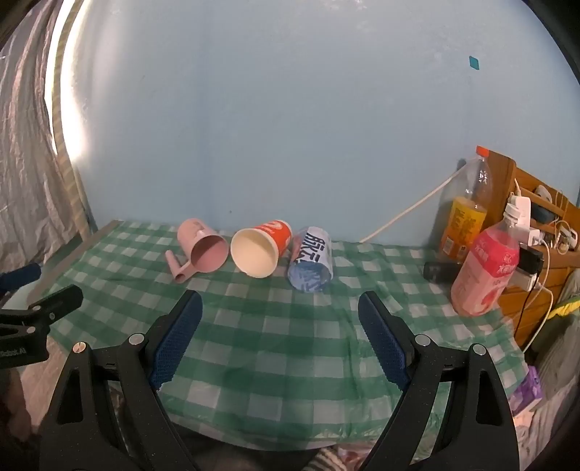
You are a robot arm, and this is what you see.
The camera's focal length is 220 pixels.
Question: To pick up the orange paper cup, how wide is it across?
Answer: 0.102 meters

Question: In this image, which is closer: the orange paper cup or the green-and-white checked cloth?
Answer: the green-and-white checked cloth

